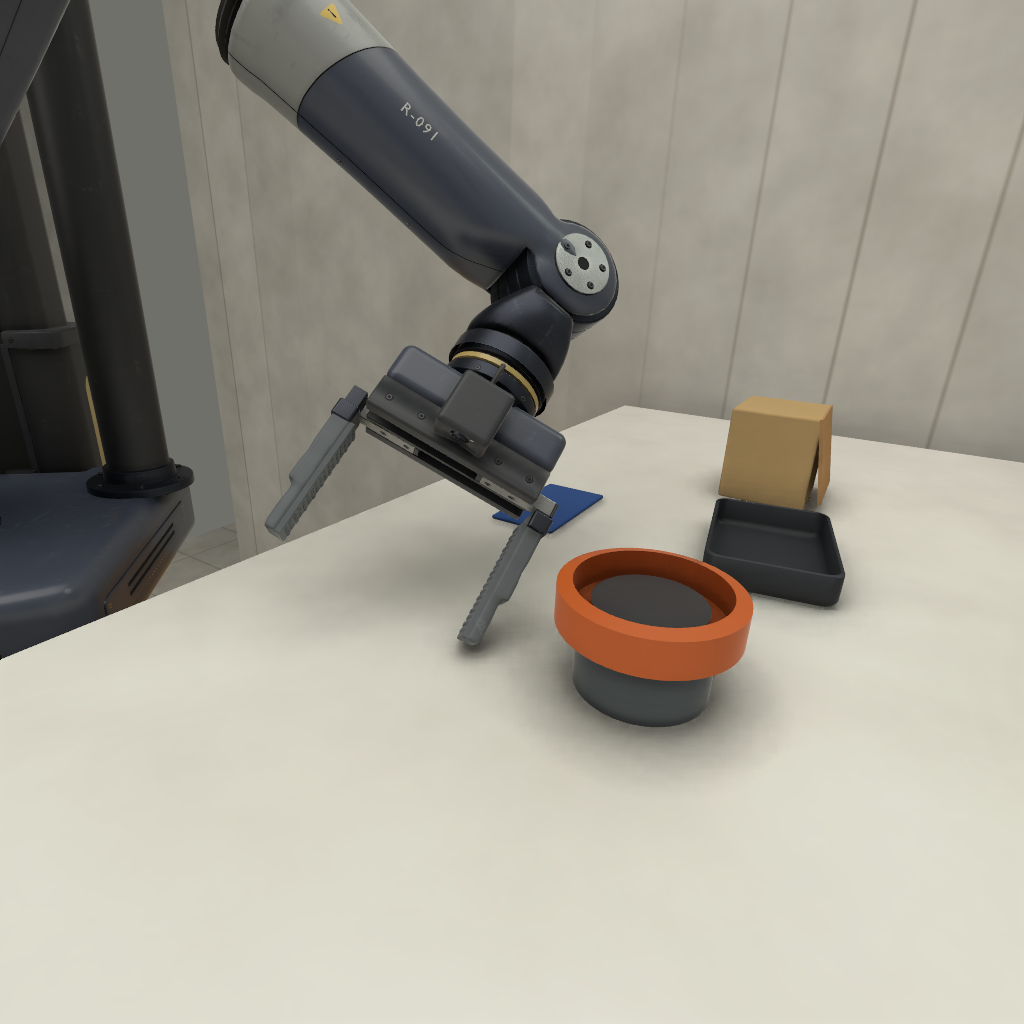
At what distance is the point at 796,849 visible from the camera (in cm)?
22.8

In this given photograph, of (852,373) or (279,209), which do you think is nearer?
(852,373)

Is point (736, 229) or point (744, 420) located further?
point (736, 229)

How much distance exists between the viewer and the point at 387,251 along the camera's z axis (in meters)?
1.30

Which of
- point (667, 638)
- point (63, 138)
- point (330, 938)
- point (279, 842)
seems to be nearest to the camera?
point (330, 938)

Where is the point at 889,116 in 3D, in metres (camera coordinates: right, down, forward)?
(0.508, -0.532, 0.806)

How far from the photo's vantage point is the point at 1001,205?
774mm

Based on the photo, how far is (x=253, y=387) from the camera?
1.67 meters

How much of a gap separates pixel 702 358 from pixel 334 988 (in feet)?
3.31

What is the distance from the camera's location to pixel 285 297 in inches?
59.13

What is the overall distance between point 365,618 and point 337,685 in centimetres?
6.5

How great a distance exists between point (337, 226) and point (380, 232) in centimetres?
12.9

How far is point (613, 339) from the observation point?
1.09m

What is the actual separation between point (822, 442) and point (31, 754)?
0.59 meters

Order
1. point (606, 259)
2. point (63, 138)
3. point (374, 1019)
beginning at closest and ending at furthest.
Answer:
point (374, 1019) < point (606, 259) < point (63, 138)

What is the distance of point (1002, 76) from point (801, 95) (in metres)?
0.23

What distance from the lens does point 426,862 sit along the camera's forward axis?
0.22 m

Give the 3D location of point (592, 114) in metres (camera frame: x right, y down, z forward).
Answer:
(0.134, -0.664, 1.000)

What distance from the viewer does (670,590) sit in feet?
1.04

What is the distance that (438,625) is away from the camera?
364mm

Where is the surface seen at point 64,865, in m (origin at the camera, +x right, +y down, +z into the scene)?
(-0.157, 0.124, 0.211)

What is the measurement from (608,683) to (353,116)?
1.106 feet

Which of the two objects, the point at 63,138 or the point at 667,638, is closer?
the point at 667,638
